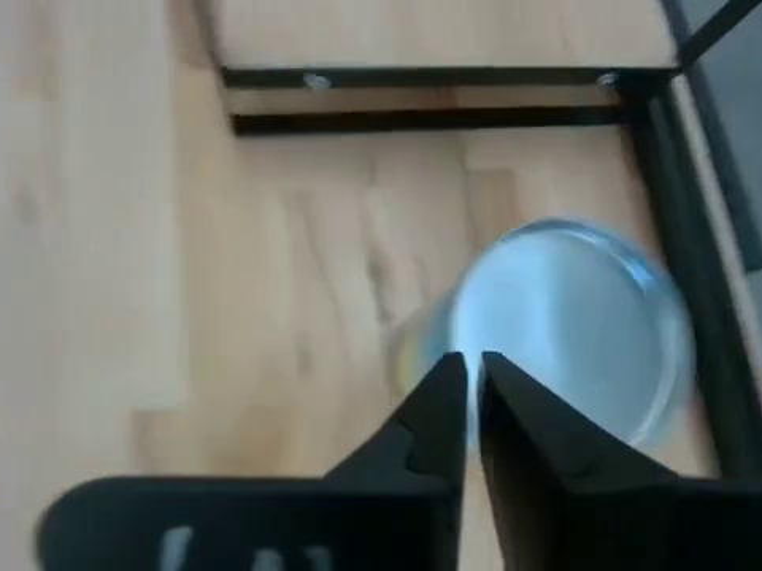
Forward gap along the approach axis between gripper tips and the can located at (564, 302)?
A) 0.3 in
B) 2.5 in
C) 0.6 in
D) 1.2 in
D
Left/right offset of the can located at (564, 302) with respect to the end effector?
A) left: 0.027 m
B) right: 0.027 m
B
